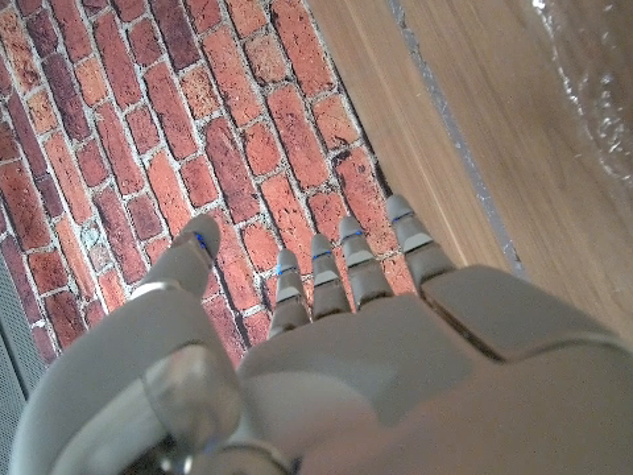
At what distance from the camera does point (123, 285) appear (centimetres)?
57.0 centimetres or so.

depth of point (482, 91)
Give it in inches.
Looks like 8.1 inches.

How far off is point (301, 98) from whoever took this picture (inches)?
20.9 inches from the camera.

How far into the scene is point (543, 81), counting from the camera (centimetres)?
Looks like 16.0 centimetres.

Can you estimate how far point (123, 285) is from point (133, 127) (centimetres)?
It's about 29.7 centimetres.

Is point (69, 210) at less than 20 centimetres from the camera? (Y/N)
N.

